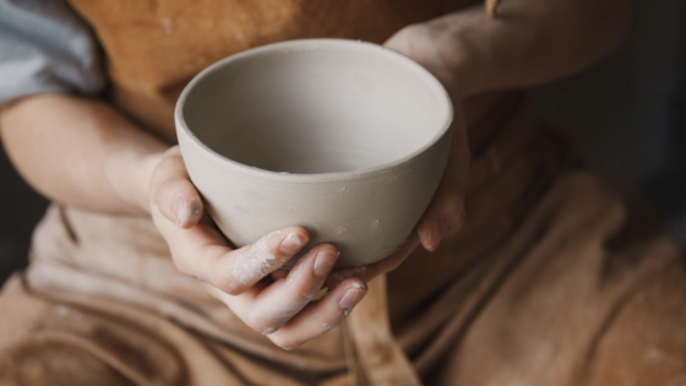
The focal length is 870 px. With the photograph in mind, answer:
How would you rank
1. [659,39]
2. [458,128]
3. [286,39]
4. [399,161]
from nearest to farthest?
[399,161] → [458,128] → [286,39] → [659,39]

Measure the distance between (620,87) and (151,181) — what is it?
3.46 ft

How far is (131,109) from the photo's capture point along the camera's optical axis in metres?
0.73

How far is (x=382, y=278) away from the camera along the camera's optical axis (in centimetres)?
67

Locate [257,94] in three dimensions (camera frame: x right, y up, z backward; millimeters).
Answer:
(-58, 67, -591)

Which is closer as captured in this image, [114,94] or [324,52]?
[324,52]

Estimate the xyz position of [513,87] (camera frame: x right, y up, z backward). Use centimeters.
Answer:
(15, 9, -74)

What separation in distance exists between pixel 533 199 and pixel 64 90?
0.42 metres

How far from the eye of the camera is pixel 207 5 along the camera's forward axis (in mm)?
641

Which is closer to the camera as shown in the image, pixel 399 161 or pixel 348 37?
pixel 399 161

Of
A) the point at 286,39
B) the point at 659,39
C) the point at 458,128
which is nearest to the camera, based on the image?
the point at 458,128

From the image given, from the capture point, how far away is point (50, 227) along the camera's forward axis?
80cm

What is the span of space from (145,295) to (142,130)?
0.14 metres

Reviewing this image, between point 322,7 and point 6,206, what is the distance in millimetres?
1028

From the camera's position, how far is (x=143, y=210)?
65 centimetres

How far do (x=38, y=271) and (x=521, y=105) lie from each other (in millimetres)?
459

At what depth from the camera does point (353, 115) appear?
62cm

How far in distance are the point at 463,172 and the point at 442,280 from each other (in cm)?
20

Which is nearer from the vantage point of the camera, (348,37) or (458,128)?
(458,128)

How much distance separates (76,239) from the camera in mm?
779

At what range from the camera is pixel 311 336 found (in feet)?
1.71

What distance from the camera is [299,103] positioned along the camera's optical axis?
617 millimetres

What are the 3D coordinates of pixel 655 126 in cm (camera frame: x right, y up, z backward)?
(54, 11, -150)
